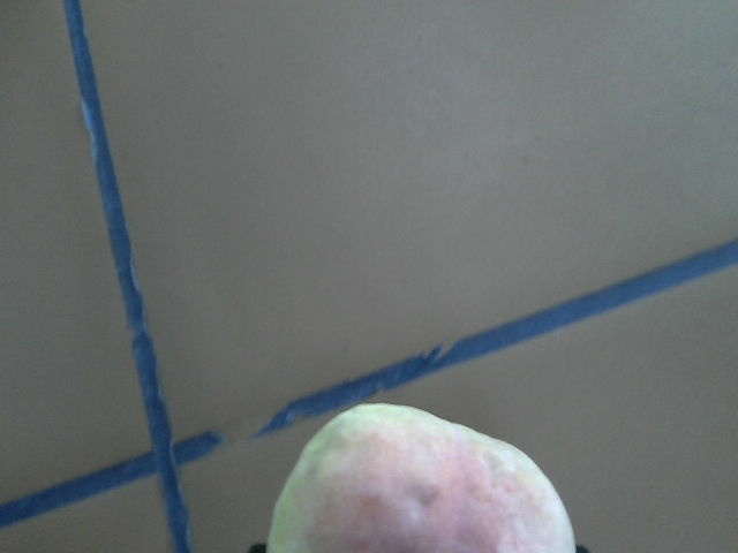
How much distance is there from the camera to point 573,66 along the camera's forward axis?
0.886ft

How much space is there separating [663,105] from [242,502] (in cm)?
27.1

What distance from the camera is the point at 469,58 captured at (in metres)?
0.28

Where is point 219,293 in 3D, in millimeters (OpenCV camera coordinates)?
(-73, 9, 259)

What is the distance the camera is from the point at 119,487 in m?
0.24

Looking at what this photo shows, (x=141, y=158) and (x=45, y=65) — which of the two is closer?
(x=141, y=158)

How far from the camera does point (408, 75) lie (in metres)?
0.28

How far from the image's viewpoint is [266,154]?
0.28 meters

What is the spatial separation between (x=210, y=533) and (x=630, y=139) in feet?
0.87

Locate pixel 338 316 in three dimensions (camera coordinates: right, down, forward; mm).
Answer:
(-15, 19, 250)

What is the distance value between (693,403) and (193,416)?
218mm

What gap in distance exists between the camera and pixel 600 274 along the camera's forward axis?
242 millimetres

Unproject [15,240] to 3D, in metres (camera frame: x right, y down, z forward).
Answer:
(-0.186, -0.018, 0.278)

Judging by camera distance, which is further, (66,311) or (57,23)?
(57,23)

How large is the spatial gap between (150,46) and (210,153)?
3.17 inches

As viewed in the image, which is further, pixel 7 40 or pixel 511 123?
pixel 7 40

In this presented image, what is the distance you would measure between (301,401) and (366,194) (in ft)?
0.34

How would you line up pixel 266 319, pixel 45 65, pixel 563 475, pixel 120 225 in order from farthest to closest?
pixel 45 65 > pixel 120 225 > pixel 266 319 > pixel 563 475

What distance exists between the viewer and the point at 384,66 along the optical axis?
0.28m

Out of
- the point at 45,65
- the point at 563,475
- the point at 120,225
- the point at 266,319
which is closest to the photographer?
the point at 563,475

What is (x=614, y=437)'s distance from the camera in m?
0.22

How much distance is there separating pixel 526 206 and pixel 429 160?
5.2cm

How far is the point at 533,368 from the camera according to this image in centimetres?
23.5
